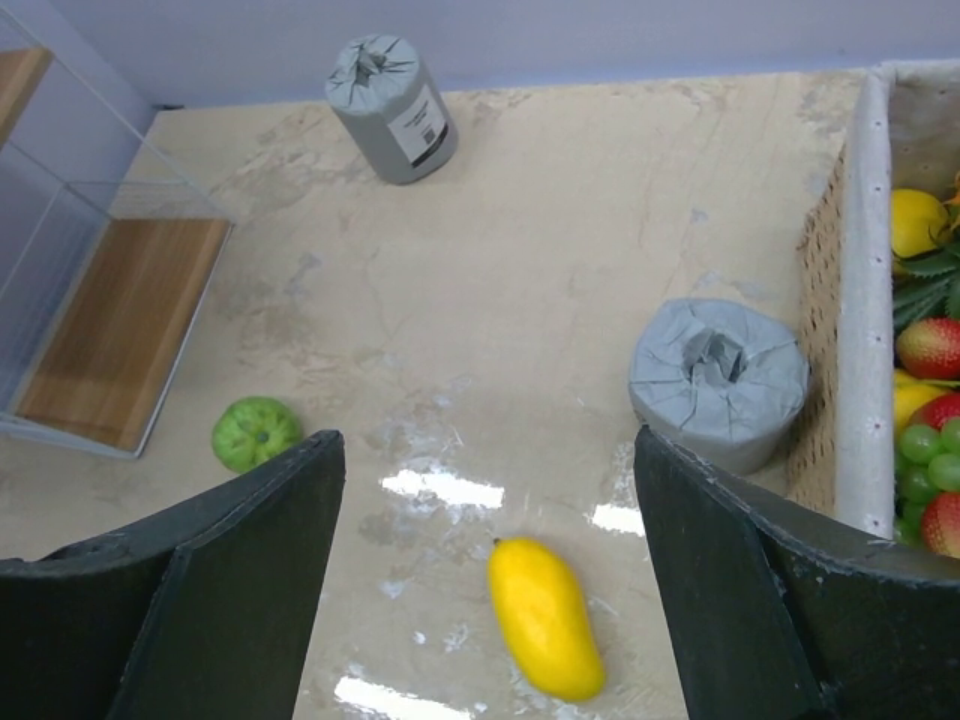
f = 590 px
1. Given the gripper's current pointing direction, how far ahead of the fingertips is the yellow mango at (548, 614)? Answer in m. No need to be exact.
0.05 m
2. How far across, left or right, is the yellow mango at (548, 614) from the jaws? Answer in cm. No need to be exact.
right: 4 cm
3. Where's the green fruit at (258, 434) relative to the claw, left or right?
left
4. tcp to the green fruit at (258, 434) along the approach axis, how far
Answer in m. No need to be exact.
0.21 m
